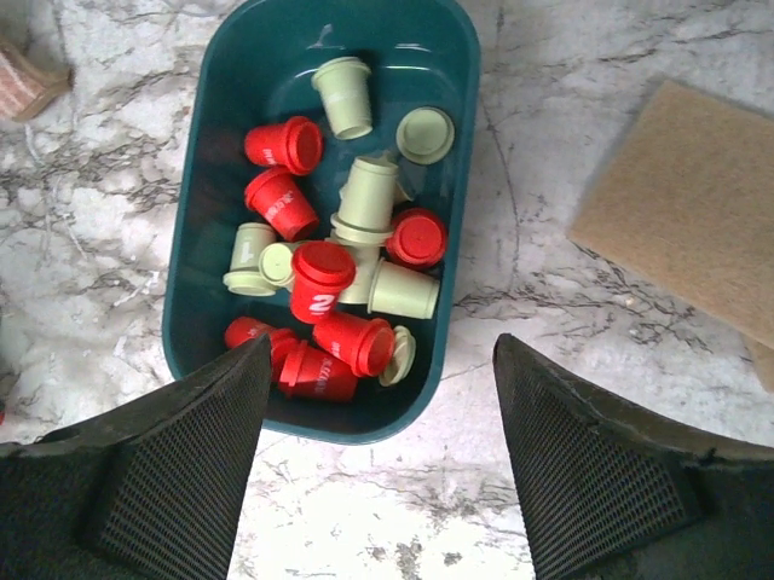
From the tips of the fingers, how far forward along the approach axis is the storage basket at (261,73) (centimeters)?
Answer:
22.8 cm.
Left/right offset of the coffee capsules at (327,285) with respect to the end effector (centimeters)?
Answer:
Close to 2.7 cm left.
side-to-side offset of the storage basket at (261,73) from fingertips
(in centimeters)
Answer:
Just about 7.9 cm left.
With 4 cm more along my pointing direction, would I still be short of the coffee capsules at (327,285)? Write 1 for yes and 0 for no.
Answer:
1
